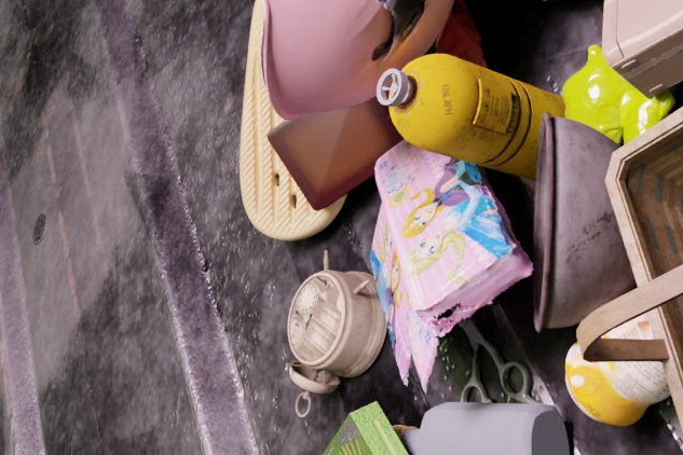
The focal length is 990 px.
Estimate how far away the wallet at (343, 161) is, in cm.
89.2
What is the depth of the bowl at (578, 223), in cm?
65.9
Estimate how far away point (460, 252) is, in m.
0.721
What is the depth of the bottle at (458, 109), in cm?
71.6
